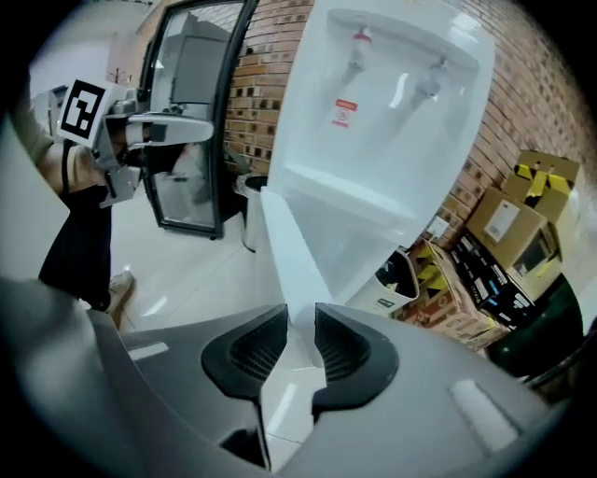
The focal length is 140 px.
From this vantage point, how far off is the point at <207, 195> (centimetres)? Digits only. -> 51.1
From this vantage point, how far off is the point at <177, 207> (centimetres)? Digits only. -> 55.0
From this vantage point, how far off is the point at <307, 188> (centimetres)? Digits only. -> 22.9
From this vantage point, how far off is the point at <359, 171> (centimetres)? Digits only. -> 21.5
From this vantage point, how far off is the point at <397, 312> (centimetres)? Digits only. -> 46.5
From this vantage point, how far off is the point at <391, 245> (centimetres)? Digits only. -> 26.2
